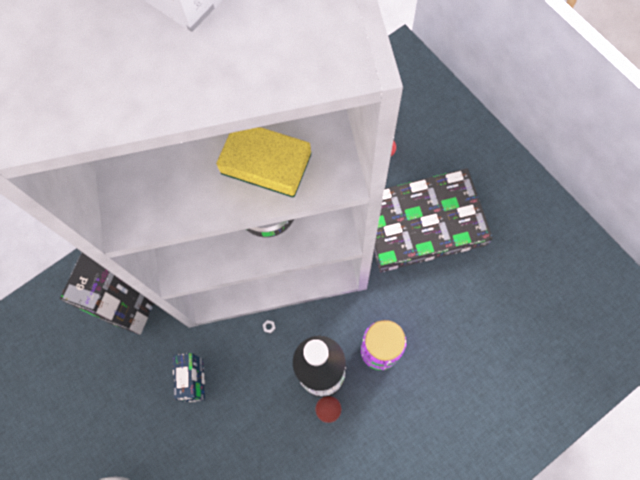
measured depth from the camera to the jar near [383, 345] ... 0.938m.
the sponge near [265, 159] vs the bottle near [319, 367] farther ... The bottle.
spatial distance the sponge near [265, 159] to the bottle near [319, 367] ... 0.300m.
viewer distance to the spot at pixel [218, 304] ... 1.082m.
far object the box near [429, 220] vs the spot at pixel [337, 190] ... The box near [429, 220].
